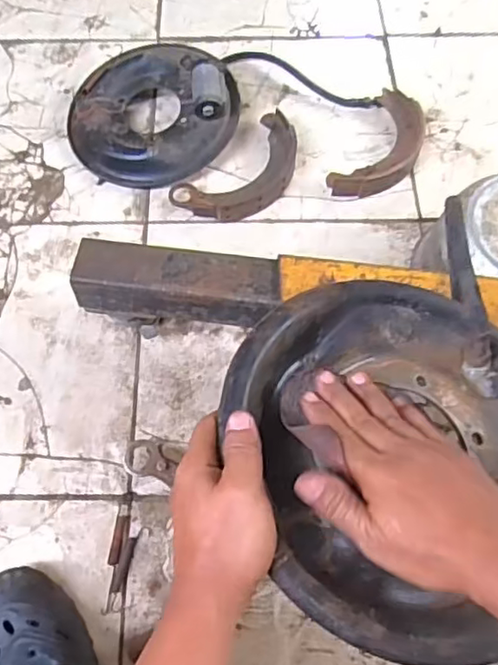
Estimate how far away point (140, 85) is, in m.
0.933
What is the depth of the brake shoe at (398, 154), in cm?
95.1
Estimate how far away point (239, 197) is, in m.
0.920
